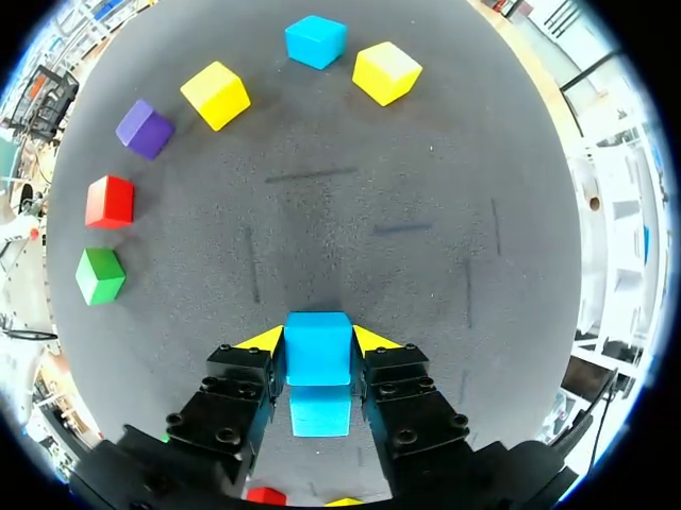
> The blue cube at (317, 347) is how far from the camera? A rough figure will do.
88 millimetres
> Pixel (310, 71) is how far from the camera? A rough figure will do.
124 millimetres
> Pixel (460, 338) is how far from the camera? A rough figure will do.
122 millimetres
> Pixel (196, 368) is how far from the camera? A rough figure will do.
116 millimetres
